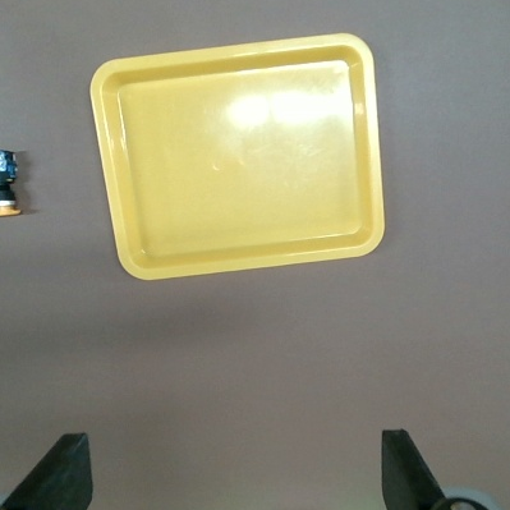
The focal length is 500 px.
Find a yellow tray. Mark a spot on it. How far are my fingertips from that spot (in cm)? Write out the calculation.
Where the fingertips would meet: at (236, 439), depth ≈ 16.4 cm
Yellow tray: at (240, 156), depth ≈ 61.9 cm
Forward = object depth - fingertip depth = 61.9 - 16.4 = 45.5 cm
Right of the fingertips ≈ -2.4 cm
Down from the fingertips ≈ -18.8 cm
Straight-line distance = sqrt(forward^2 + right^2 + down^2) = sqrt(45.5^2 + (-2.4)^2 + (-18.8)^2) = 49.3 cm
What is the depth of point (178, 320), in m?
0.66
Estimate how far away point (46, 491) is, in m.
0.12
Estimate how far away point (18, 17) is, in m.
0.58
